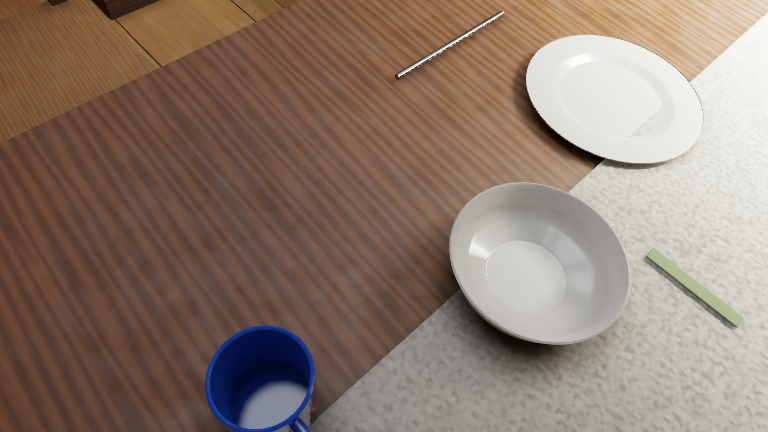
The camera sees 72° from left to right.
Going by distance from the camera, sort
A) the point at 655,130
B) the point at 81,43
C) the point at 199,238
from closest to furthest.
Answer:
the point at 199,238, the point at 655,130, the point at 81,43

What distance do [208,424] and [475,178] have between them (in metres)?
0.421

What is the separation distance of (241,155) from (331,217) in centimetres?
14.9

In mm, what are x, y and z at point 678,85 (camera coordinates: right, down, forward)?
(443, -196, 800)

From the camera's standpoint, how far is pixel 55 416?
1.643ft

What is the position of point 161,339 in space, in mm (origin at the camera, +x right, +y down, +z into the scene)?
(-229, 127, 547)

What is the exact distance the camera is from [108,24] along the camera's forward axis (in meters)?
1.217

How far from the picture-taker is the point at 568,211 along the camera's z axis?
62.7 centimetres

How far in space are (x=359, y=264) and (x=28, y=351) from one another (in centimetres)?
34.6

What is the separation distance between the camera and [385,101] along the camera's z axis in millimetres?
754

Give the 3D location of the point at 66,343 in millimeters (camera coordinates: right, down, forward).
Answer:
(-321, 129, 538)

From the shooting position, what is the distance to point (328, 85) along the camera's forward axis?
0.762 m

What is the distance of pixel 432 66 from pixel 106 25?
2.778ft

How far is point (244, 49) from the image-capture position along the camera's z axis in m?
0.789

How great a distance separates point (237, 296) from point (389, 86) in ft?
1.230

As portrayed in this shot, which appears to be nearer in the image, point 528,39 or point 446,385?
point 446,385

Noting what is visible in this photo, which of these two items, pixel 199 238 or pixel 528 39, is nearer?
pixel 199 238

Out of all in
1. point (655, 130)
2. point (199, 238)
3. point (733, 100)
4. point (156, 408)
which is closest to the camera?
point (156, 408)

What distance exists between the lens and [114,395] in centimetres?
51.5

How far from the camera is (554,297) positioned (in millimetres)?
600

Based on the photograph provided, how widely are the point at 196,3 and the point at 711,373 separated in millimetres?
2027

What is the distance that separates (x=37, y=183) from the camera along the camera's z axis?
0.637 m

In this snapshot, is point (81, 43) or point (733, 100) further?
point (81, 43)
